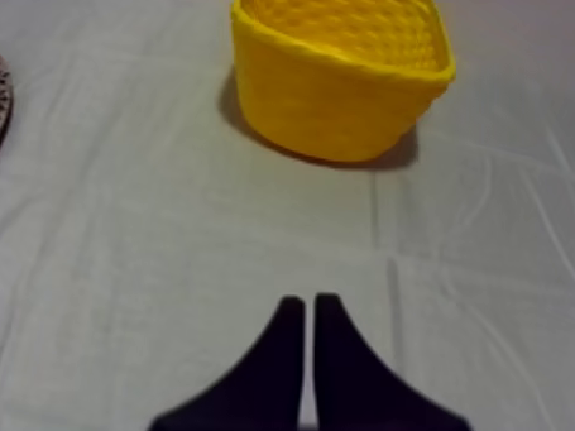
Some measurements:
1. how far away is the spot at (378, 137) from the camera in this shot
0.378 metres
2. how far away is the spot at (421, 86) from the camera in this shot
0.332 metres
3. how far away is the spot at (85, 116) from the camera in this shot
0.379 metres
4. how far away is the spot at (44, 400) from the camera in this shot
0.230 metres
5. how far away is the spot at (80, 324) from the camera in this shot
0.265 metres
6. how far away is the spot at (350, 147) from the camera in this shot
0.385 metres
